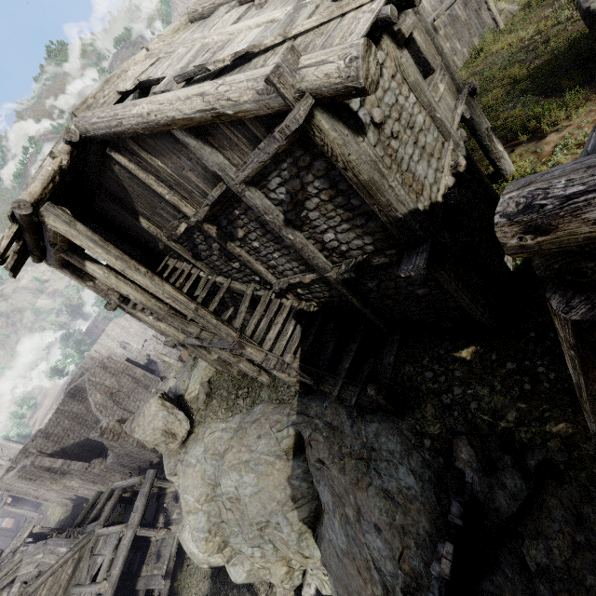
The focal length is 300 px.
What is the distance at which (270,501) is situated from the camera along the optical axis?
31.3 feet

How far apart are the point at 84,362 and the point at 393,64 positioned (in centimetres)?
5910

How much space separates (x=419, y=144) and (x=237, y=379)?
1110 centimetres

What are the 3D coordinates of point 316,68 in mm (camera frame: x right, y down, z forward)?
(221, -2797, 3631)

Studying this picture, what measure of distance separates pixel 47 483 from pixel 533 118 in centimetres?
4870

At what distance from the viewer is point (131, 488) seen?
18.9m

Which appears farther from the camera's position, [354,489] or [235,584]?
[235,584]

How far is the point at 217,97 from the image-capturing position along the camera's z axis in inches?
177

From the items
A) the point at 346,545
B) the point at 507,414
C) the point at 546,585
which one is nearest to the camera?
the point at 546,585

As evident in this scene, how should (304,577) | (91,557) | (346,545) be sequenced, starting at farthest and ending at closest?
1. (91,557)
2. (304,577)
3. (346,545)

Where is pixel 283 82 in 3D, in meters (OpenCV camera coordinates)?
(-0.19, -2.78, 3.85)

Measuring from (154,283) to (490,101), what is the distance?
13474 millimetres

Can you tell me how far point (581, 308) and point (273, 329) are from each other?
25.3 ft

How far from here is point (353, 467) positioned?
7.17m

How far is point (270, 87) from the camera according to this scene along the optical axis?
397cm

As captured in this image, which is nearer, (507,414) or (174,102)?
(174,102)

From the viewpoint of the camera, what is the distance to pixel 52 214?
6.16 m

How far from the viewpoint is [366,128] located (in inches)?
183

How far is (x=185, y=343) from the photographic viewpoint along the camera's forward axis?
1166 cm

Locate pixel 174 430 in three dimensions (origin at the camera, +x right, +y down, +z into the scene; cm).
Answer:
(-555, 597, 1341)

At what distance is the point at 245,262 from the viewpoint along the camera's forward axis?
8617mm

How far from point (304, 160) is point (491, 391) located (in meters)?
5.68

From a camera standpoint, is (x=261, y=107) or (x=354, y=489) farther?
(x=354, y=489)
